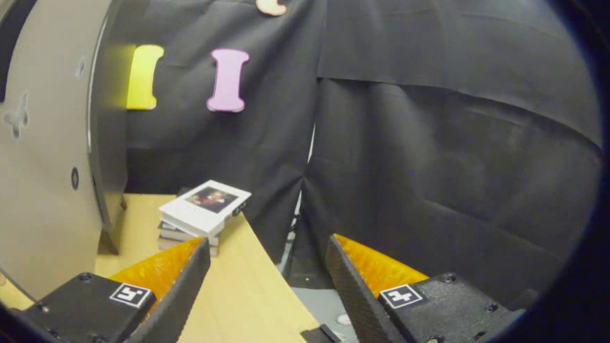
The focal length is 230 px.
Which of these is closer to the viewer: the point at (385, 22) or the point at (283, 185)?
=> the point at (385, 22)
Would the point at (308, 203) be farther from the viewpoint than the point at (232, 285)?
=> yes
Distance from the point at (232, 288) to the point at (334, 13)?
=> approx. 1304 millimetres
